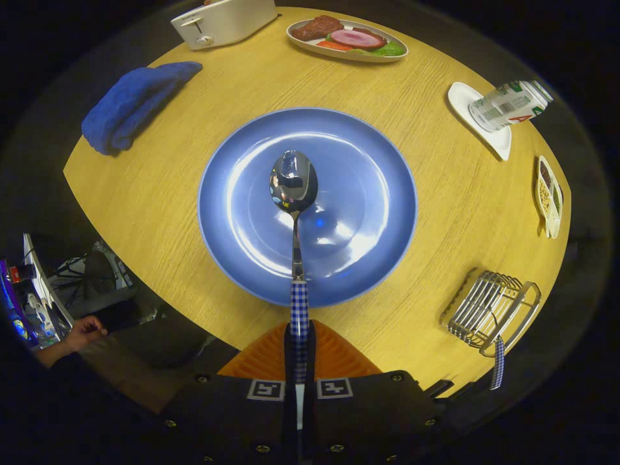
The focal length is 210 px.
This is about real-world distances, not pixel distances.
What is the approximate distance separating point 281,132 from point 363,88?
0.470ft

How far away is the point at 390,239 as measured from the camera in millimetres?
197

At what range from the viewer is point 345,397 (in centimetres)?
5.2

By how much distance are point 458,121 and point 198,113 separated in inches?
14.38

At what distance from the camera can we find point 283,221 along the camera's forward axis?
20.6 centimetres

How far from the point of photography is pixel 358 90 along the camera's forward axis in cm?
21.0

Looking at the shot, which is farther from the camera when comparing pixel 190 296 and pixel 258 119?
pixel 190 296

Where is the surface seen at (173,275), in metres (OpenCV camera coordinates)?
(-0.164, 0.058, 0.212)

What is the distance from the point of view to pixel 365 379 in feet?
0.206

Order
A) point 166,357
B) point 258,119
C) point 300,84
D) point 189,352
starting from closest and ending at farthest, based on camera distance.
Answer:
point 258,119
point 300,84
point 166,357
point 189,352

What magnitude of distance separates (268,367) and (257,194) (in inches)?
6.83

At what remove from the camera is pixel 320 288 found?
0.199 metres

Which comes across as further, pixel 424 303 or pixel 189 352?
pixel 189 352

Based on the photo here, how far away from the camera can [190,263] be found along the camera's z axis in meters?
0.212

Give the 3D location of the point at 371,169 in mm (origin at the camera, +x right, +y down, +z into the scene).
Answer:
(63, -74, 202)

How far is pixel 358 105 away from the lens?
211mm

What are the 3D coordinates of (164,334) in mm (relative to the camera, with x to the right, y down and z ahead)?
(-311, 247, 323)

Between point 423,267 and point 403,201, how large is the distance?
9.0 cm

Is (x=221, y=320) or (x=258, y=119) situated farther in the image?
(x=221, y=320)

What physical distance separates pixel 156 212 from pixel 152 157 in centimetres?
9.0

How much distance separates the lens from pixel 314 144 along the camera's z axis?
0.659 feet

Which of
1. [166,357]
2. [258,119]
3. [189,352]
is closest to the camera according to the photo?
[258,119]

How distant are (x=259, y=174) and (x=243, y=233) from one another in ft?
0.228
